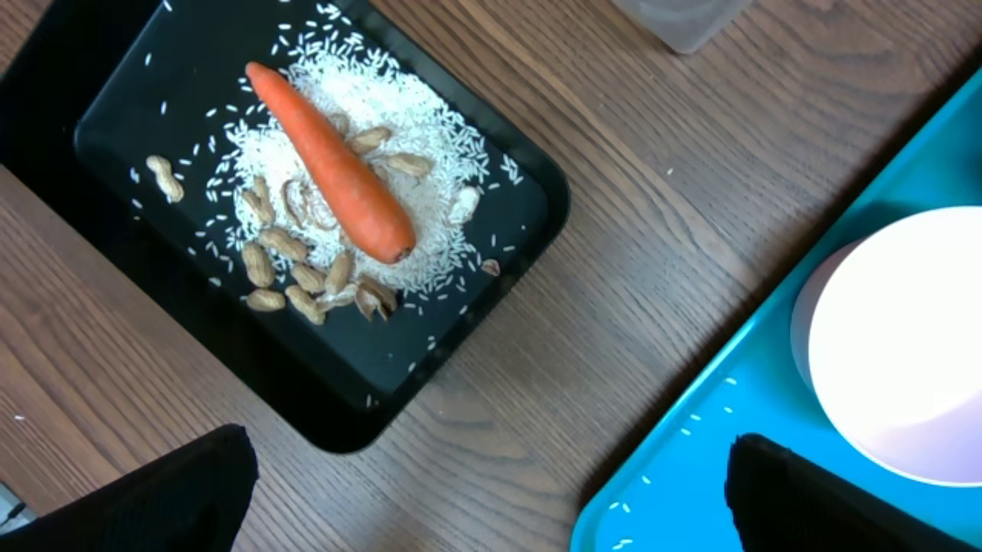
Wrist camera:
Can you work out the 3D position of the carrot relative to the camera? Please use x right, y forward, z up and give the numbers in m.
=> (-0.057, 0.241, 0.028)
